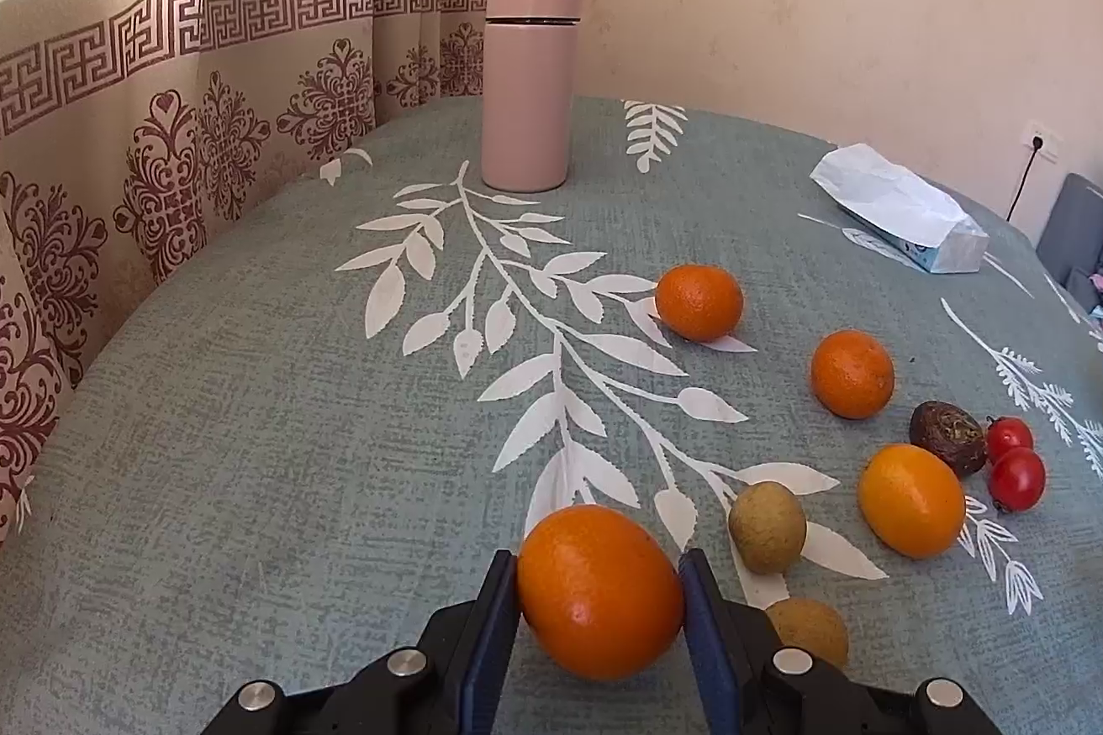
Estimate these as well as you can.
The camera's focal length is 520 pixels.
In a left-right flipped copy of this picture, which side would the red fruit at (1017, 474) be on relative to the orange at (602, 599), right or left? -> left
If you rotated this photo by 180 degrees, would the red fruit at (1017, 474) be the lower of the two, compared with the orange at (602, 599)? -> yes
If the camera were focused on the pink bottle at (531, 12), would switching to the orange at (602, 599) mean focusing nearer? -> yes
Going left to right through the image, is the red fruit at (1017, 474) the first of the orange at (602, 599) and the red fruit at (1017, 474) you would count? -> no
